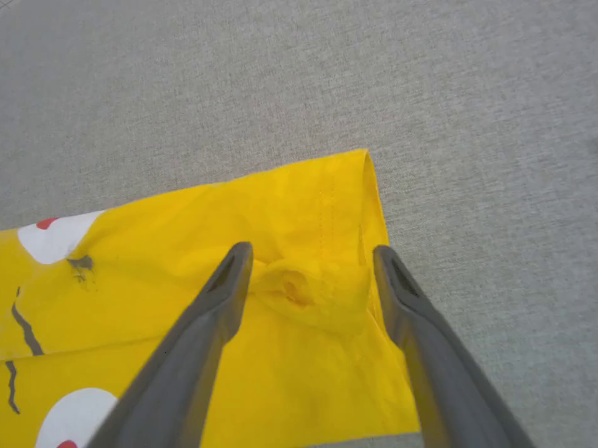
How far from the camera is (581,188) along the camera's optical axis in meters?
0.126

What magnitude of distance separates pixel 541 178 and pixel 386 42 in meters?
0.098

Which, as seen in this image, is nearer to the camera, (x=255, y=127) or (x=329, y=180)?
(x=329, y=180)

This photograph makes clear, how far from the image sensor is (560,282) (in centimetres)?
12.4

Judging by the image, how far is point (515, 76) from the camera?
138 millimetres

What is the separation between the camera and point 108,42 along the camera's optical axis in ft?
0.716

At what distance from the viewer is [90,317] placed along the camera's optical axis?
166mm

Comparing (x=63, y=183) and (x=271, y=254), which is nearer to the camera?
(x=271, y=254)

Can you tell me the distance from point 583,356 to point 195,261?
169 mm

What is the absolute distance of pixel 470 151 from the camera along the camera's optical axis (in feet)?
0.451

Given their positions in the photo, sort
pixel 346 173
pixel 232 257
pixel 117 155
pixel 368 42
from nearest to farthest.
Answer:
pixel 232 257, pixel 346 173, pixel 368 42, pixel 117 155

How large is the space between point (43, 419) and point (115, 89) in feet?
0.683

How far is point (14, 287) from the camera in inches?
7.18

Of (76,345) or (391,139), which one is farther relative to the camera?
(76,345)

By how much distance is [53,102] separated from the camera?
0.217m

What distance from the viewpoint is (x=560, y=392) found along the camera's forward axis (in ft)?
0.390

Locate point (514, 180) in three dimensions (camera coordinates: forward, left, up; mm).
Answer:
(132, -94, 19)

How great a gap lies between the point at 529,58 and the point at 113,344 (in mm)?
253

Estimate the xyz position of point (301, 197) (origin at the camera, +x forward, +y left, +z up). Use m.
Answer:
(0.130, -0.001, 0.011)

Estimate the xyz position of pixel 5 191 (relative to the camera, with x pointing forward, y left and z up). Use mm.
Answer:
(208, 205, 22)

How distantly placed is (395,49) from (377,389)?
0.525 ft

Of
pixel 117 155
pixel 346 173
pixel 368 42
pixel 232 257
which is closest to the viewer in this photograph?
pixel 232 257

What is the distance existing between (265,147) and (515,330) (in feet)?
0.461
